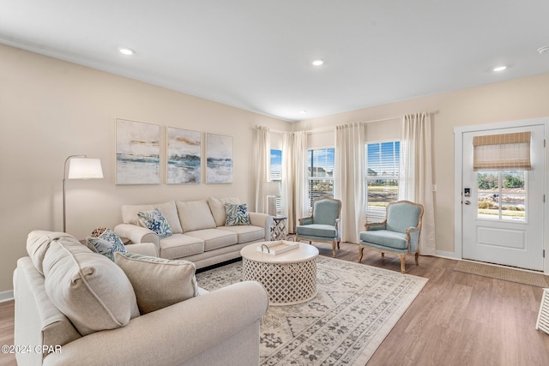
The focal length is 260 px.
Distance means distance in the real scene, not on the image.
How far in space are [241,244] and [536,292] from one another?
369 centimetres

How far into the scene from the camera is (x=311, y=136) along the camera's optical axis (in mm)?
6090

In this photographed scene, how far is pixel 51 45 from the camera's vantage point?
280 centimetres

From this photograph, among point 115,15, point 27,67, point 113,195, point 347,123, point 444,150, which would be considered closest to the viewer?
point 115,15

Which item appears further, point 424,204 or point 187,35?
point 424,204

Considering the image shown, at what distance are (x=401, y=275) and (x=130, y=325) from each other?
3436mm

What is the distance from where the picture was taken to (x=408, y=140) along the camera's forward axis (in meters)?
4.58

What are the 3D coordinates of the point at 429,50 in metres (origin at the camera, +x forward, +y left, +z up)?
(2.90, -1.75, 1.50)

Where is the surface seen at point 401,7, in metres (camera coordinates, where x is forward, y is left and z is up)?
(2.17, -1.07, 1.48)

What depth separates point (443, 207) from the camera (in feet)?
14.1

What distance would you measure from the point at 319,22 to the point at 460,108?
314cm

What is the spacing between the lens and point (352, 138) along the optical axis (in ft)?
17.3

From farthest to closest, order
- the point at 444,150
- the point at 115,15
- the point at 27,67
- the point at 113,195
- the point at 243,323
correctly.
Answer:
the point at 444,150 > the point at 113,195 > the point at 27,67 > the point at 115,15 > the point at 243,323

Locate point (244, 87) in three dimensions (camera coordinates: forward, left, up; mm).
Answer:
(4102, 486, 1519)

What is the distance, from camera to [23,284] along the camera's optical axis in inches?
57.2

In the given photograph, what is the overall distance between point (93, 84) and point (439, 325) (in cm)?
472

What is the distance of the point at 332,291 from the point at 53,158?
11.9ft

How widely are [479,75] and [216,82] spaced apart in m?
3.78

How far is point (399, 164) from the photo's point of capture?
4.73 m

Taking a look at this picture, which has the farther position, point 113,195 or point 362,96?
point 362,96

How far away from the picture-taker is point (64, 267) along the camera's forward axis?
3.46 ft

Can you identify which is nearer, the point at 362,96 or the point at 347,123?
the point at 362,96

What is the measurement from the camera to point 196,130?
4465 millimetres
